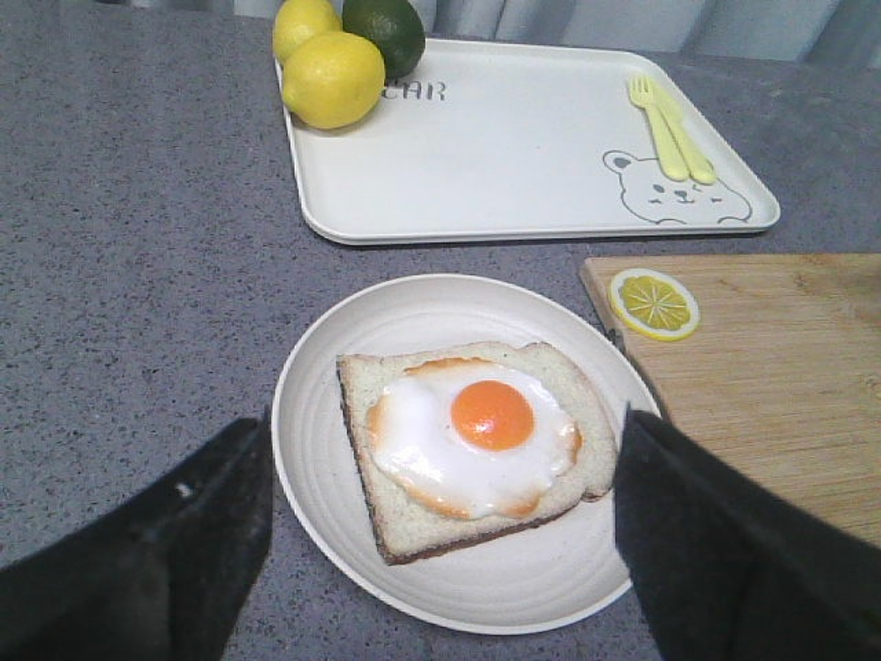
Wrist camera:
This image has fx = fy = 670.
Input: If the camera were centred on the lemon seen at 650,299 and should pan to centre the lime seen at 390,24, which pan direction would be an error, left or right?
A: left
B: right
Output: B
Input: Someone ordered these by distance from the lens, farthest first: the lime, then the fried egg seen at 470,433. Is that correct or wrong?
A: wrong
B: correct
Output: B
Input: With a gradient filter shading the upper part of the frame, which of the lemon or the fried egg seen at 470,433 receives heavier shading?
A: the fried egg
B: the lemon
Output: B
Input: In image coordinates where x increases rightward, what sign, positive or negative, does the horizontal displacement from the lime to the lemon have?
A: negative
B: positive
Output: B
